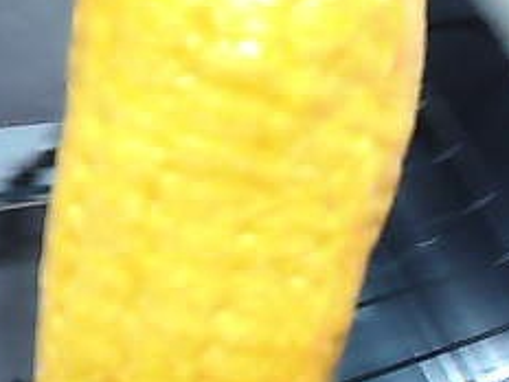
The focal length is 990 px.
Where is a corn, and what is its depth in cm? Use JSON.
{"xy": [222, 264], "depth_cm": 9.7}
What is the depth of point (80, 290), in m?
0.103
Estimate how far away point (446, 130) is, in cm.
41.2
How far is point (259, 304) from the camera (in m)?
0.099
